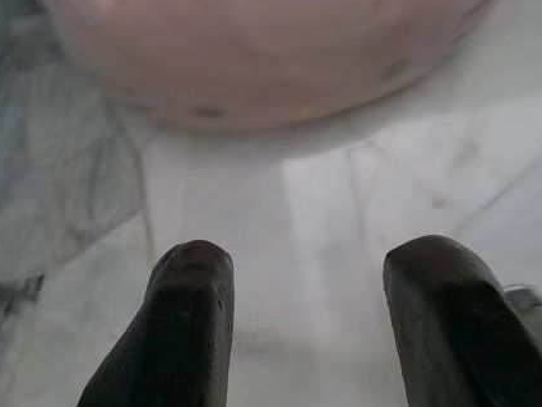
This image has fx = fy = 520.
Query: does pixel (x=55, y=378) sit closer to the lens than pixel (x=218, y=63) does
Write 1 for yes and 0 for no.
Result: 0
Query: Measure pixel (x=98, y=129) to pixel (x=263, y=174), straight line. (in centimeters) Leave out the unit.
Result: 22.0
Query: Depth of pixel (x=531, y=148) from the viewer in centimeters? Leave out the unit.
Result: 60.3
